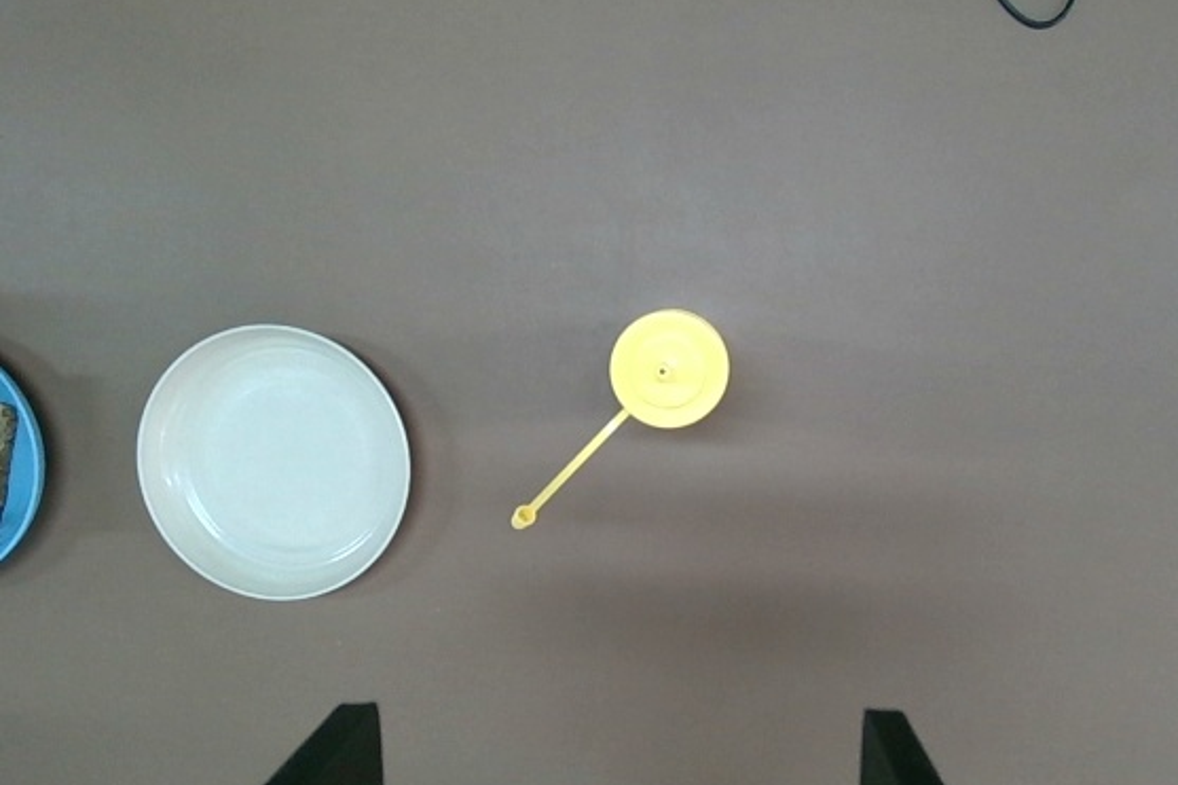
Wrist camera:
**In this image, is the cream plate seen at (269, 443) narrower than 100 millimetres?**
No.

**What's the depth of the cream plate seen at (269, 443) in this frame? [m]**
Around 0.598 metres.

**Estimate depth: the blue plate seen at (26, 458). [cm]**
Around 59.9 centimetres.

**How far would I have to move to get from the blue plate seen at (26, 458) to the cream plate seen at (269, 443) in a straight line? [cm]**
Around 18.2 centimetres.

